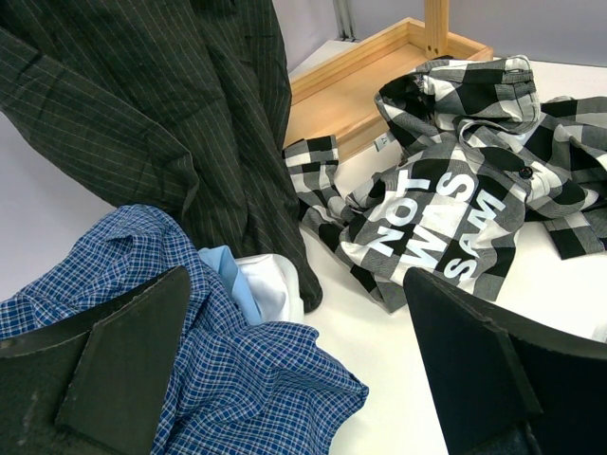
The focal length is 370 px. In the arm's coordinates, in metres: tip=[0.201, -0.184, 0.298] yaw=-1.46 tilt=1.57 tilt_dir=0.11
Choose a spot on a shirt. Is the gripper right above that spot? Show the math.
Shirt: pixel (253, 389)
Where the gripper would land: (384, 435)
Offset right in the image ≈ -0.075 m
Offset up in the image ≈ 0.003 m
Image right, in the arm's axes = (cos(yaw), sin(yaw)) = (cos(-1.46), sin(-1.46)) = (0.111, -0.994)
Image up, in the arm's axes = (-sin(yaw), cos(yaw)) = (0.994, 0.111)
Move = offset right × image right + offset up × image up = -0.075 × (0.111, -0.994) + 0.003 × (0.994, 0.111) = (-0.005, 0.075) m
New position = tip + move = (0.201, -0.184) + (-0.005, 0.075) = (0.196, -0.109) m
Length of the move = √((-0.005)² + 0.075²) = 0.075 m
Lined up (within 0.02 m)? 0.075 ≥ 0.02, so no
